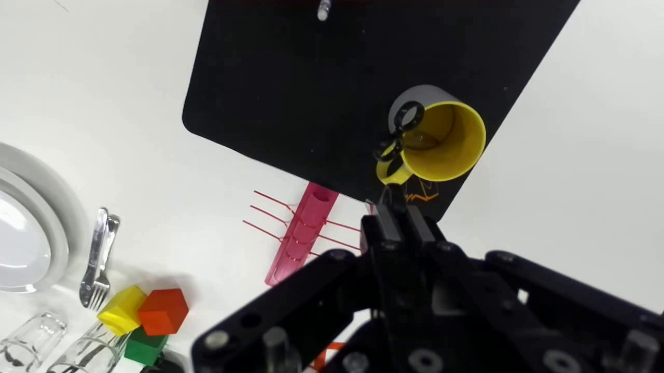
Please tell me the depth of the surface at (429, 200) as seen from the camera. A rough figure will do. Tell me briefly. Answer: About 0.48 meters from the camera.
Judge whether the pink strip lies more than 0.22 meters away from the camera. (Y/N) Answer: Y
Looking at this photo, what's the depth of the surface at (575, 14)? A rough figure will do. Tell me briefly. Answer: 0.38 meters, roughly.
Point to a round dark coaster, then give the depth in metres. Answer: I can't find the round dark coaster in this picture.
